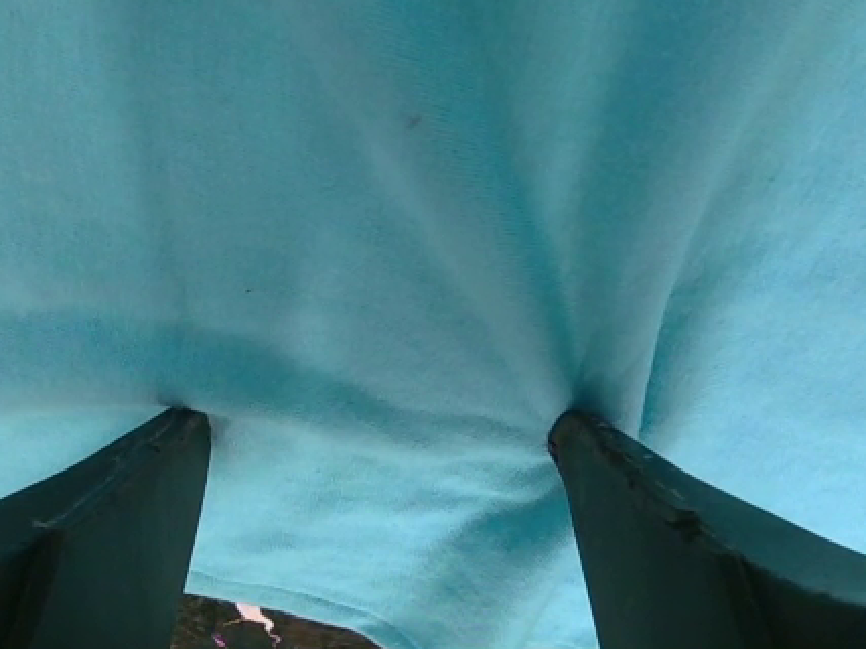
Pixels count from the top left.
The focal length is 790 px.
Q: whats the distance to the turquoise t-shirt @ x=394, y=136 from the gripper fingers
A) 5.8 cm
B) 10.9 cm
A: A)
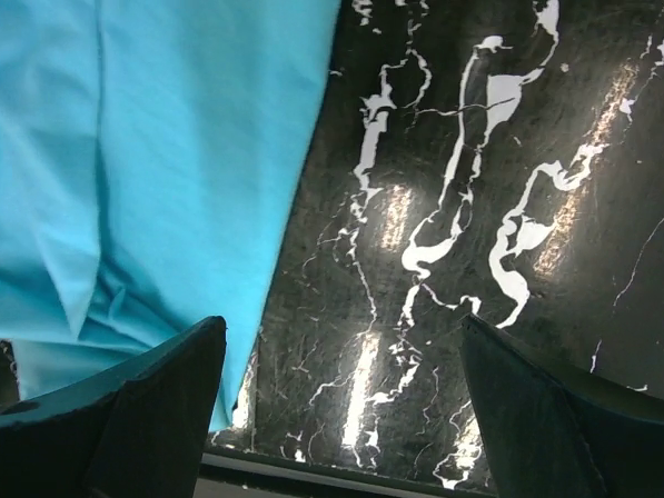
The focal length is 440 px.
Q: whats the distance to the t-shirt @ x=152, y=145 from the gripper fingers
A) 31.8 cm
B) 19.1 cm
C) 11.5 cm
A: C)
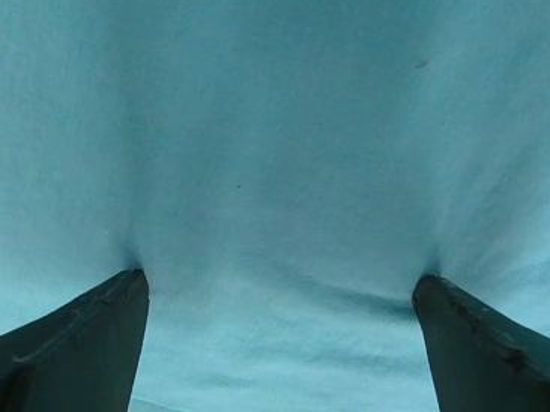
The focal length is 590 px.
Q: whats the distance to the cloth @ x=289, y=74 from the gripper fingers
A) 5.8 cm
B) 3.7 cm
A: A)
